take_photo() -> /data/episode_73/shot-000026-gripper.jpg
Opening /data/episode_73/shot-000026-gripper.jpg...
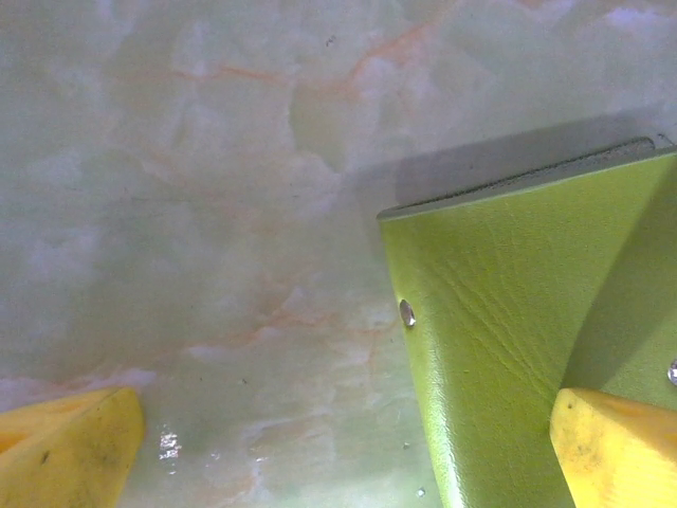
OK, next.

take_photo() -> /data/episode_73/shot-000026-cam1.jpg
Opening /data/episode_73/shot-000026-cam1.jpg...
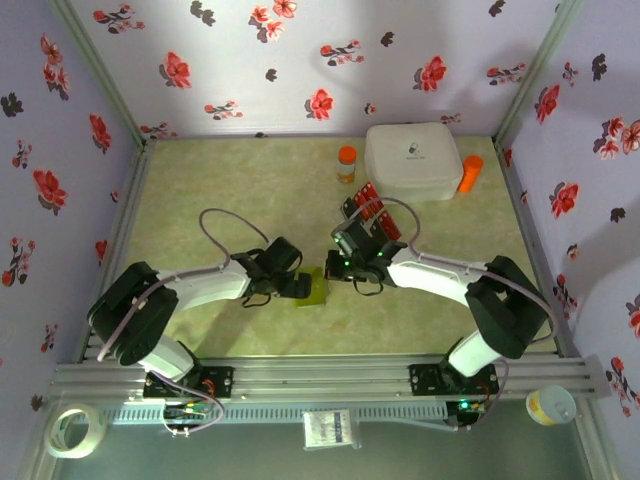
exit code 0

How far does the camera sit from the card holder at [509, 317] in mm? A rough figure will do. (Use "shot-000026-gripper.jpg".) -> around 87 mm
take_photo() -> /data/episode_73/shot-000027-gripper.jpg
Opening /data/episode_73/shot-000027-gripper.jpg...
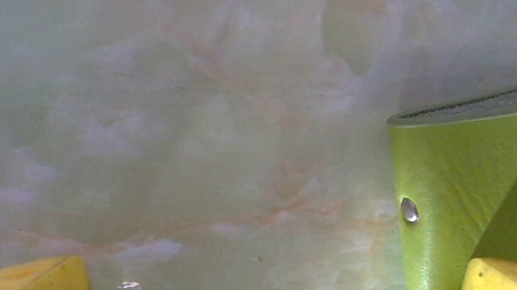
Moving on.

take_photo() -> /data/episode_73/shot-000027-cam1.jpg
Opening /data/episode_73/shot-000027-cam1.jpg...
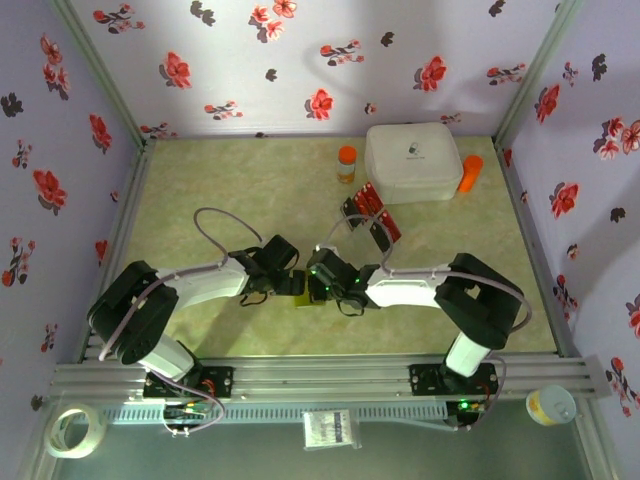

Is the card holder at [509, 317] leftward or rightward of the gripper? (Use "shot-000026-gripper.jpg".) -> right
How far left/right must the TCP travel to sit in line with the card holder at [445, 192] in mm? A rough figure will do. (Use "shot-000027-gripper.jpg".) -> right 38 mm
